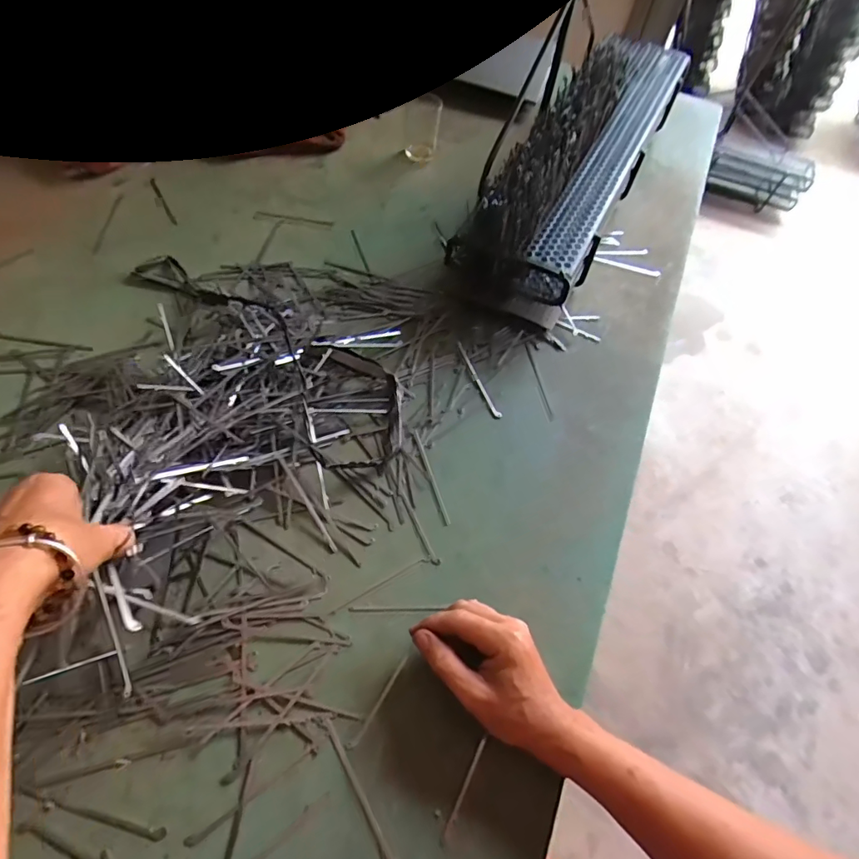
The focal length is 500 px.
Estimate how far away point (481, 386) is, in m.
0.567
